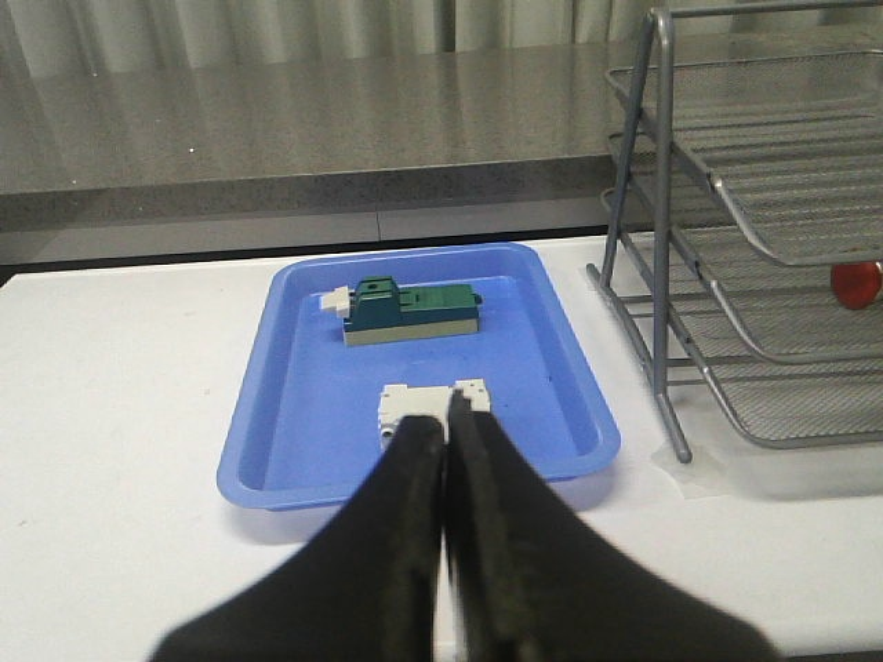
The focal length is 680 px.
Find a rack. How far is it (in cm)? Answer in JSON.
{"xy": [749, 159], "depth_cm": 50.2}
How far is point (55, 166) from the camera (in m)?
0.754
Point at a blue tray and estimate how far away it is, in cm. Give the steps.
Position in the image: (301, 447)
Opposite edges: (240, 390), (581, 353)
Apparent span = √((581 − 240)² + (390 − 353)²) = 343 px
Actual span ≈ 25.4 cm
Depth = focal length × actual span / apparent span = 680 × 25.4 / 343 = 50.4 cm
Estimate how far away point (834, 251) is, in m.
0.364
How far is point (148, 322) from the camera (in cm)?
64.3
